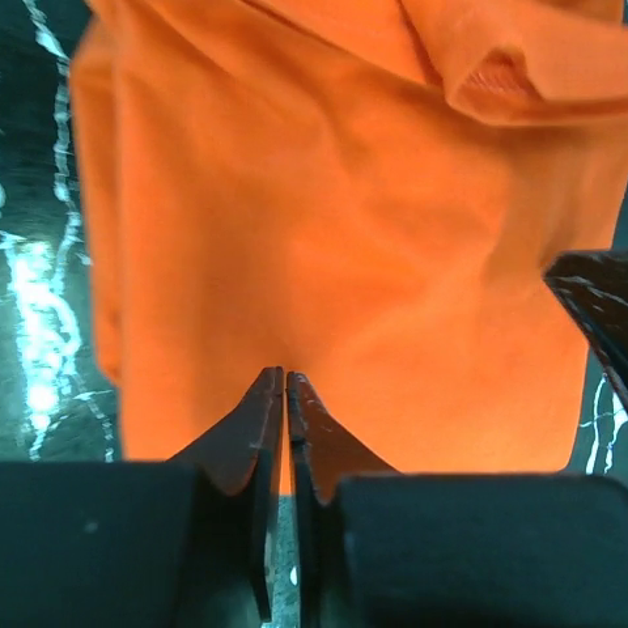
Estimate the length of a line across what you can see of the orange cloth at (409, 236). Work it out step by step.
True size ≈ 18.2 cm
Opposite edges: (89, 236), (611, 236)
Size in pixels = 611 - 89 = 522 px
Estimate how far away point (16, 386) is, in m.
0.177
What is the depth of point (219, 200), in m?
0.142
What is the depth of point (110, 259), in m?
0.152
